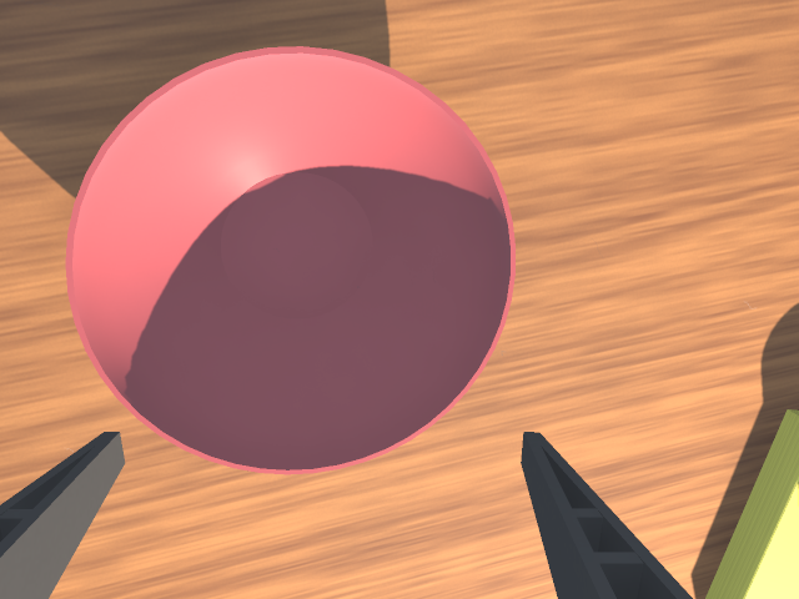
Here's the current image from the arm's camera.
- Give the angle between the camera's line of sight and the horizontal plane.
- 67°.
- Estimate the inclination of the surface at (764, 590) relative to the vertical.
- 90°.
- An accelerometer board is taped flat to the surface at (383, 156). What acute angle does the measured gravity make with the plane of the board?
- 47°.
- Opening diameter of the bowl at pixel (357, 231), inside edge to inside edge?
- 112 mm.
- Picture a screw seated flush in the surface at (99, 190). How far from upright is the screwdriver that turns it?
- 70°.
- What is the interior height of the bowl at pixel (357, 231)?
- 39 mm.
